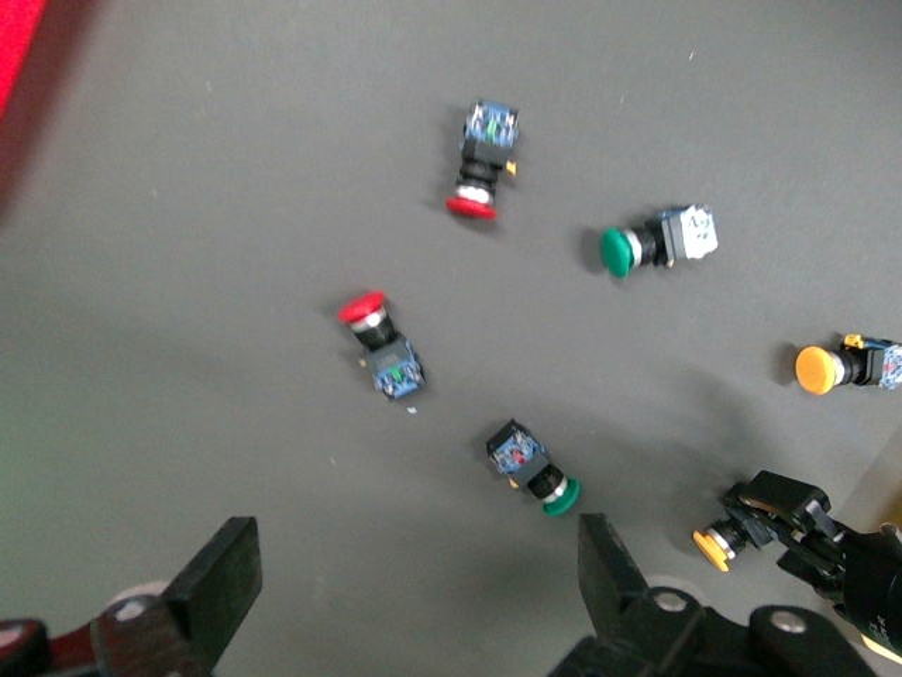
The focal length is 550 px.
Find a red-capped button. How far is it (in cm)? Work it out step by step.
Position in the image: (371, 302)
Endpoints: (340, 318), (384, 296)
Apparent span = √((384 - 340)² + (318 - 296)²) = 49 px
Actual span ≈ 3.6 cm
Distance = focal length · actual span / apparent span = 550 · 3.6 / 49 = 40.4 cm
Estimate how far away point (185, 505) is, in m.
0.457
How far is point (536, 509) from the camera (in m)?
0.476
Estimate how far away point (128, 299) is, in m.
0.416
